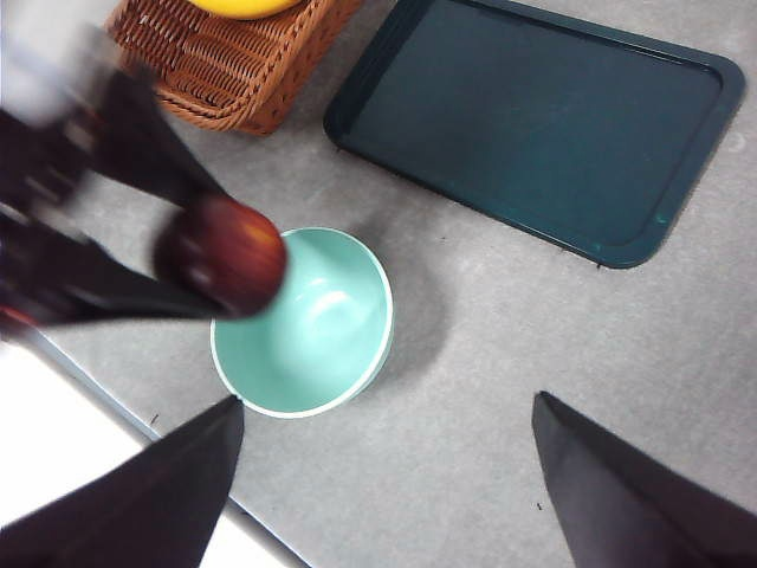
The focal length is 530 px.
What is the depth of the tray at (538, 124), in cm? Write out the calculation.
Actual size ≈ 27.1 cm
Opposite edges: (376, 33), (699, 178)
Size in pixels = √((699 - 376)² + (178 - 33)²) = 354 px
Distance = focal length · actual size / size in pixels = 530 · 27.1 / 354 = 40.6 cm
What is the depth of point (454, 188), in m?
0.38
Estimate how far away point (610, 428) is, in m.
0.31
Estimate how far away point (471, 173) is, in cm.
38.3
